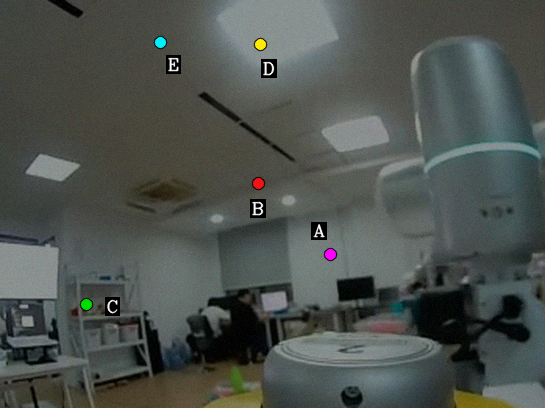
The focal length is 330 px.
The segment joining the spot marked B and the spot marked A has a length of 1.65 metres.
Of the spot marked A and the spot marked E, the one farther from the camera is the spot marked A.
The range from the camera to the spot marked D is 2.01 metres.
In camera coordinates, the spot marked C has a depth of 4.15 metres.
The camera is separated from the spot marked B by 4.63 metres.
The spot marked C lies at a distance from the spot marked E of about 3.77 metres.
